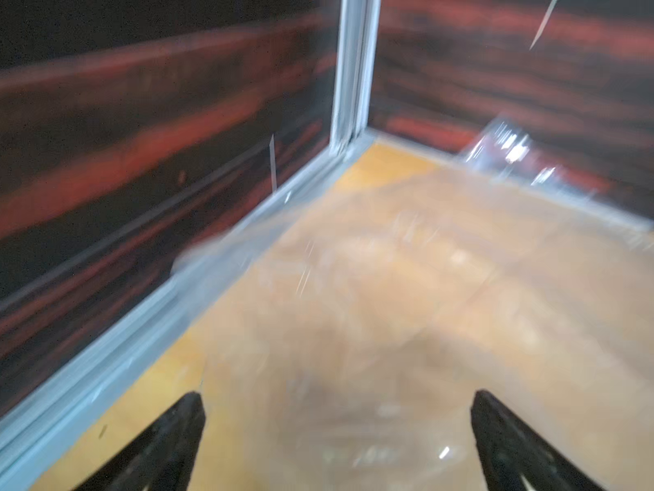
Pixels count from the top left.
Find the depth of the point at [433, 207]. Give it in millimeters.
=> 346
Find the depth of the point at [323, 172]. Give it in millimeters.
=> 413
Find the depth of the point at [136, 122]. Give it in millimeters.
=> 213
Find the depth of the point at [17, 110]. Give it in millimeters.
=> 157
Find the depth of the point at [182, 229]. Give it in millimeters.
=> 284
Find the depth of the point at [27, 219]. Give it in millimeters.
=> 178
